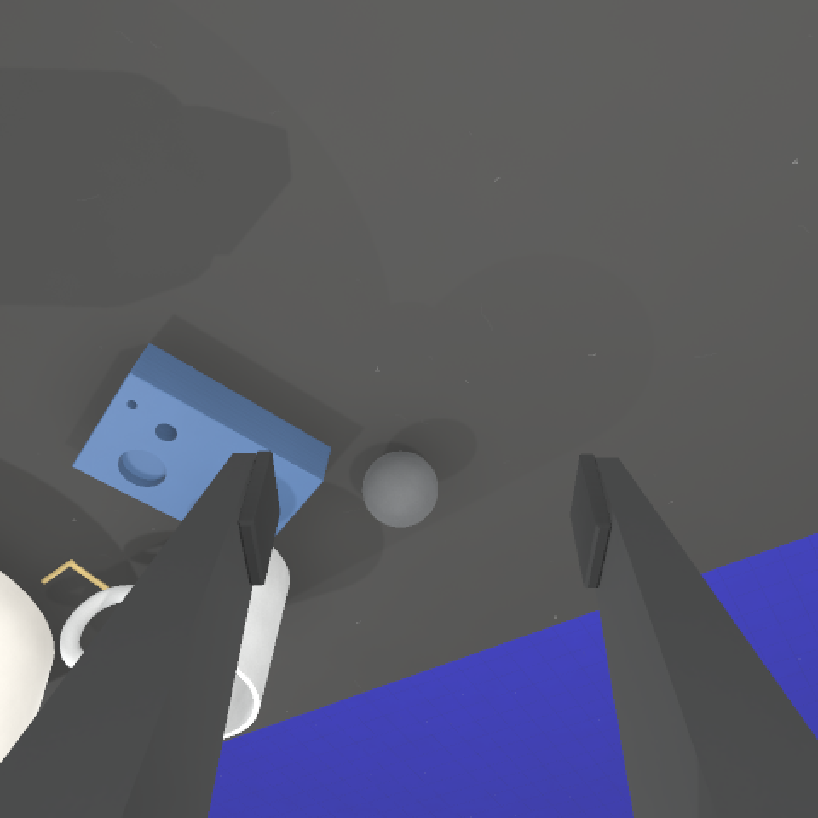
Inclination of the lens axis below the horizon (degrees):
56
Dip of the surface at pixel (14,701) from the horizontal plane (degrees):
83
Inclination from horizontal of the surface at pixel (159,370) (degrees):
90
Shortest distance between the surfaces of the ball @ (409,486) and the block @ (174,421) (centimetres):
2.0
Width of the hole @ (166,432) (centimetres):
1.1
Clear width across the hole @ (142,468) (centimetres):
2.4
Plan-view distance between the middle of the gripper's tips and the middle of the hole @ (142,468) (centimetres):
22.1
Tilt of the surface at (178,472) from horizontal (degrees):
0
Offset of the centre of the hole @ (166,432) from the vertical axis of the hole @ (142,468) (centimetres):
2.8
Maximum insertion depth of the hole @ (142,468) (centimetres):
0.6
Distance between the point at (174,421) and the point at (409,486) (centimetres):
11.9
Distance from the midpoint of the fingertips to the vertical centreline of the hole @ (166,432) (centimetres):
19.3
